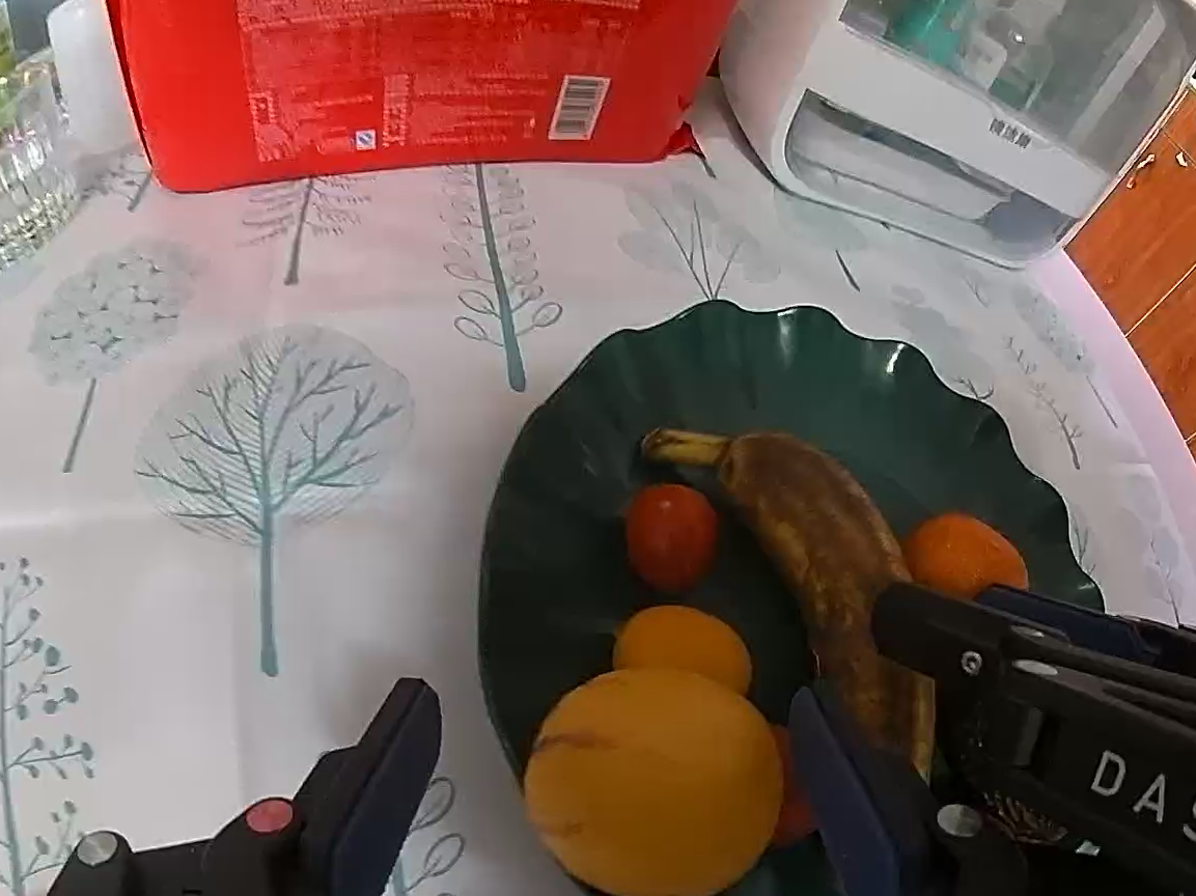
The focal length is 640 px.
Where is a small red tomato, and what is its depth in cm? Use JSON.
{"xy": [671, 521], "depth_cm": 17.7}
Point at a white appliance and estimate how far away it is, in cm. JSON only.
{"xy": [953, 52], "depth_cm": 24.9}
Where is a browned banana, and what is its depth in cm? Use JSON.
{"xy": [804, 506], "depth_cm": 17.7}
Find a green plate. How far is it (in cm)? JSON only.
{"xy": [723, 370], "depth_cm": 22.1}
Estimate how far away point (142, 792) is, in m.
0.13
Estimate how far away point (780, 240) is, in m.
0.30
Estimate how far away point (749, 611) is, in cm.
19.0
